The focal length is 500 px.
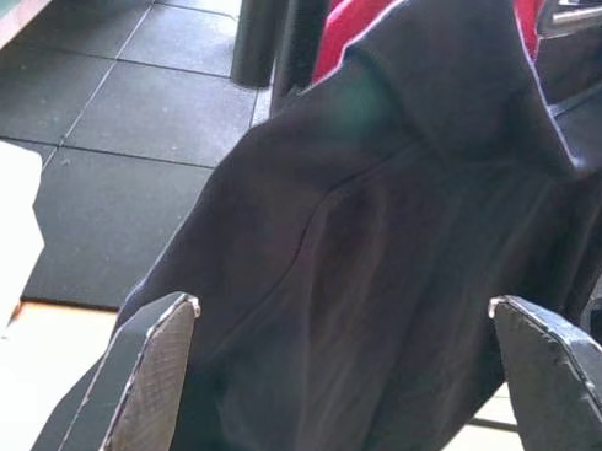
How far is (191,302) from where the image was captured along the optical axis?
0.11 metres

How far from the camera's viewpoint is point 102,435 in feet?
0.22

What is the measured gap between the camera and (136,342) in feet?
0.28

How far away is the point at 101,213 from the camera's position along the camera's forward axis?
100.3 centimetres

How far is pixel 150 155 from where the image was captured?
112.0 cm

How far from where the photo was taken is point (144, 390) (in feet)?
0.26

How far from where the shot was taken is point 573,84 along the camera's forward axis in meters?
0.23

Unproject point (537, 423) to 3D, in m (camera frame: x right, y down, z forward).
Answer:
(0.042, 0.035, 0.086)

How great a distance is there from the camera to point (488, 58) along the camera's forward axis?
0.15 metres

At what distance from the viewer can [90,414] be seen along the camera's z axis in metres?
0.07

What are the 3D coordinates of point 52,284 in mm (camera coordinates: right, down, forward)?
(-446, 106, 904)

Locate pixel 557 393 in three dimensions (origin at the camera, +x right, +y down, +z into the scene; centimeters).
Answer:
(4.3, 2.8, 8.1)
